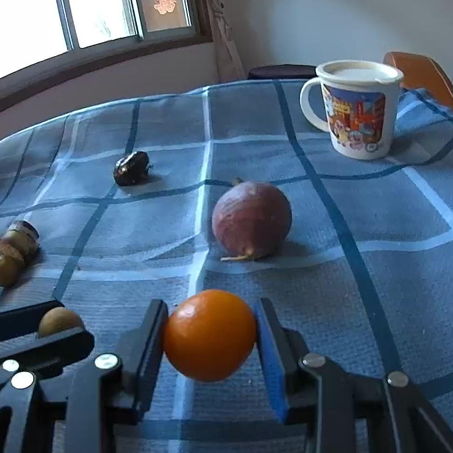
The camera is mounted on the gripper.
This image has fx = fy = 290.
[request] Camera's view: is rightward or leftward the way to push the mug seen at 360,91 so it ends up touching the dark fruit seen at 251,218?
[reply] leftward
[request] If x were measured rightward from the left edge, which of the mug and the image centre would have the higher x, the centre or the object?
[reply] the object
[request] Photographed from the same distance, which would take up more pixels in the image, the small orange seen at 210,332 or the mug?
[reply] the mug
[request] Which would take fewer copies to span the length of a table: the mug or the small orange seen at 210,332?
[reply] the mug
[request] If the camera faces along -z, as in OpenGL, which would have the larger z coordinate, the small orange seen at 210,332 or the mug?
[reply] the small orange
